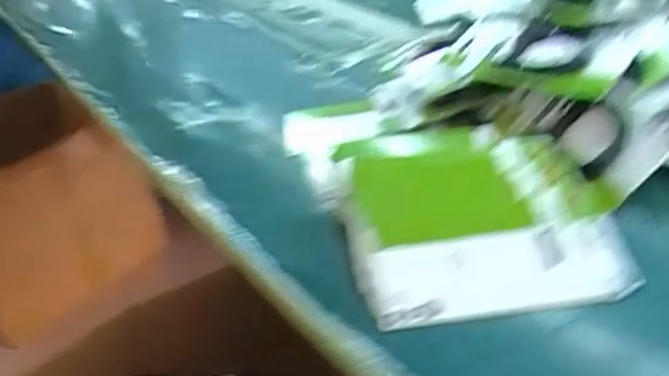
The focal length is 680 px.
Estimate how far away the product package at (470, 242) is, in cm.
57.0
